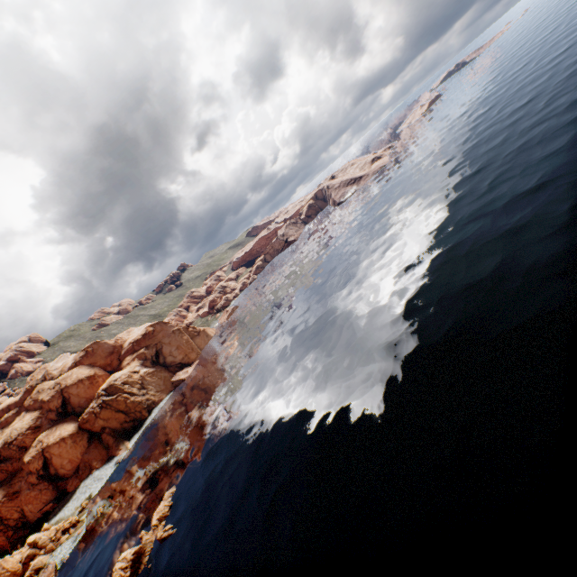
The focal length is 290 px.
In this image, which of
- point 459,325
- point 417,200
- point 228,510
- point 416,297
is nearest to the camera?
point 459,325

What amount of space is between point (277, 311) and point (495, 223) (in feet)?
171

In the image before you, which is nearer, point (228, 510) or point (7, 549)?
point (228, 510)

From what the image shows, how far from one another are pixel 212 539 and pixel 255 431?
1286cm

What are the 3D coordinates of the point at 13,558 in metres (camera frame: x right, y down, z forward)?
(-53.10, 52.06, 55.62)

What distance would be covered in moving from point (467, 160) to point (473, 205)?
2509cm

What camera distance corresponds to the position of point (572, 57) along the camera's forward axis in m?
68.3

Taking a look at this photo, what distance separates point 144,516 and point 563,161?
81156mm

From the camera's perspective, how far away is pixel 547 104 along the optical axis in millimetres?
57750

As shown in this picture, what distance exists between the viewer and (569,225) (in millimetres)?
30438

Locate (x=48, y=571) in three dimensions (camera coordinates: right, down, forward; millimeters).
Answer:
(-42994, 50576, 51625)

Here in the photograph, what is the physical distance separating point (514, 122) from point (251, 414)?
80637 millimetres

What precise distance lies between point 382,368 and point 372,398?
157 inches

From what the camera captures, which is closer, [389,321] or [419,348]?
[419,348]

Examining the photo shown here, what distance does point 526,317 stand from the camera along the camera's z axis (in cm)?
2592

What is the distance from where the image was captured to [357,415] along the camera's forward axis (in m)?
31.0

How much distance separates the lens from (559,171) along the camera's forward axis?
38.6 meters

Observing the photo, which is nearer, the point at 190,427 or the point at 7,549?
the point at 190,427

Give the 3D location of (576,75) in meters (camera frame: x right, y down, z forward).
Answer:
(58.53, -43.33, 58.62)

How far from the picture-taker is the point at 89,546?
51.0 meters

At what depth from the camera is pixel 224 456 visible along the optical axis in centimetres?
4294

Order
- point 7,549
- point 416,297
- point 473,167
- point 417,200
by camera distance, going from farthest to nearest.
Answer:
point 7,549, point 417,200, point 473,167, point 416,297

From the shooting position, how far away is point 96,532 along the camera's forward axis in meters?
53.3
